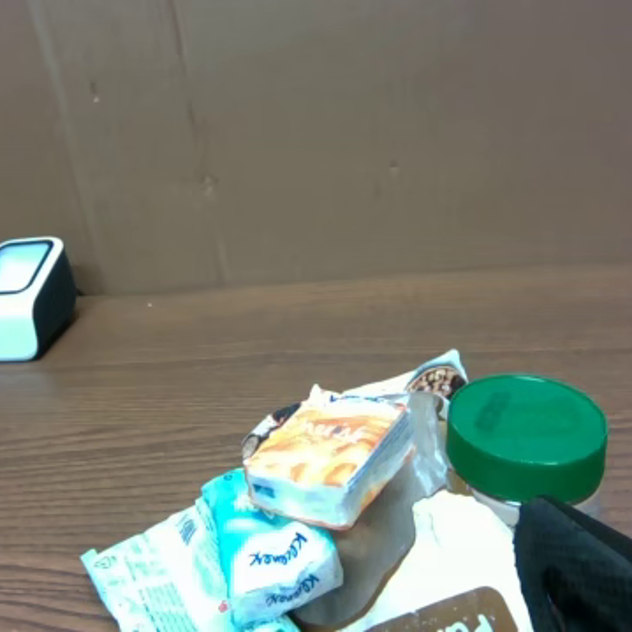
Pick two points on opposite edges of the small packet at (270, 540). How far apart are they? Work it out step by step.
True span ≈ 4.6 cm
Endpoints: (218, 553), (321, 528)
Span in the image = √((321 − 218)² + (553 − 528)²) = 106 px
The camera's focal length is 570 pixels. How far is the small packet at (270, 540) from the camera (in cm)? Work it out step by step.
Depth = focal length × true span ÷ span in the image = 570 × 4.6 ÷ 106 = 24.7 cm
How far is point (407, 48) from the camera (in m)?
0.51
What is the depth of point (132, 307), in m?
0.64
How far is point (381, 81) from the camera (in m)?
0.53
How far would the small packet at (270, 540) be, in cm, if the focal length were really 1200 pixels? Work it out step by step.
Depth = focal length × true span ÷ span in the image = 1200 × 4.6 ÷ 106 = 52.1 cm
